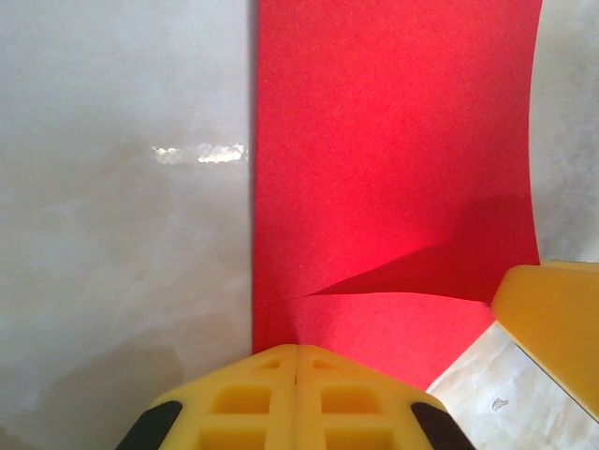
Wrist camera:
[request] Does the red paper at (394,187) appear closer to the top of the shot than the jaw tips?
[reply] Yes.
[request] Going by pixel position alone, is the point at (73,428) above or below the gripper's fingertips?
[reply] In the image, the point at (73,428) is below the gripper's fingertips.
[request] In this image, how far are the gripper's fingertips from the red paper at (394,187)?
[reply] 0.052 meters in a straight line.
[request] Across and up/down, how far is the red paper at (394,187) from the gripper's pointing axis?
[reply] It's 0.026 meters to the right and 0.038 meters up in the gripper's frame.
